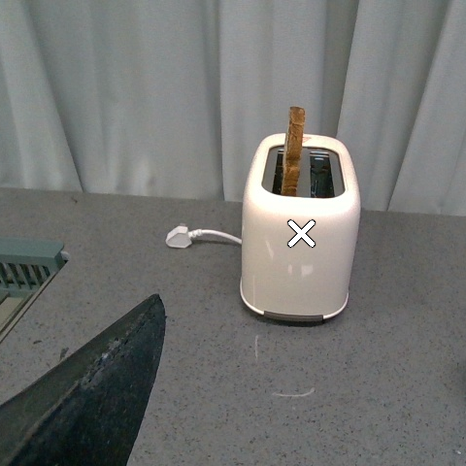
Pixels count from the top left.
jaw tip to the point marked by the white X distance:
29 cm
